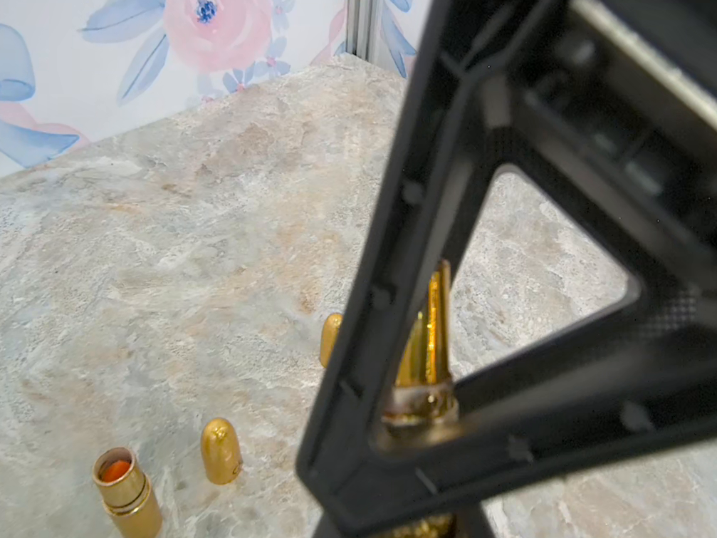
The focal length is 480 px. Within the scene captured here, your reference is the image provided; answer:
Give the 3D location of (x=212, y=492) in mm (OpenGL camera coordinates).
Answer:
(-77, -111, -278)

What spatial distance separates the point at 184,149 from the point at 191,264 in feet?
0.514

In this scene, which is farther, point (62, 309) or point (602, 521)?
point (62, 309)

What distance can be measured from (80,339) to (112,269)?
61mm

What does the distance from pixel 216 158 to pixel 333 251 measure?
0.549 ft

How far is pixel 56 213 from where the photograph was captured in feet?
1.362

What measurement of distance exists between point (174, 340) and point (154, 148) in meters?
0.228

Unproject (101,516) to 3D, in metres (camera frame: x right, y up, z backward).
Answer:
(-0.128, -0.116, -0.267)

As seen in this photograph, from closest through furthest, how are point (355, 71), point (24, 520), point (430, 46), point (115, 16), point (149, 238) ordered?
1. point (430, 46)
2. point (24, 520)
3. point (149, 238)
4. point (115, 16)
5. point (355, 71)

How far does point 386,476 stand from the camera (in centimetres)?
7.2

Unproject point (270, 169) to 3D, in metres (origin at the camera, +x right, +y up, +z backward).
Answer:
(-0.085, 0.094, -0.481)

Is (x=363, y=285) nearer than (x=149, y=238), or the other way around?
(x=363, y=285)

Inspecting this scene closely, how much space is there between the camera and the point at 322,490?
0.076 metres

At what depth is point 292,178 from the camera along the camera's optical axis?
47.5 cm

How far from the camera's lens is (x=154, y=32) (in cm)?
50.0

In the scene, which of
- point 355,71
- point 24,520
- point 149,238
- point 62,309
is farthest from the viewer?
point 355,71

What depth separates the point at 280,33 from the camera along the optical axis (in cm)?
62.0

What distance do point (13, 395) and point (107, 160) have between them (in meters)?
0.231

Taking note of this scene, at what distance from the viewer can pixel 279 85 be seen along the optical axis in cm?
60.4

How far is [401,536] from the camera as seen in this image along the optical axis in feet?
0.256

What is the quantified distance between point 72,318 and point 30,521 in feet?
0.405

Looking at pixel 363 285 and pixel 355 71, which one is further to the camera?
pixel 355 71

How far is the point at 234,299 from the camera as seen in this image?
370 millimetres
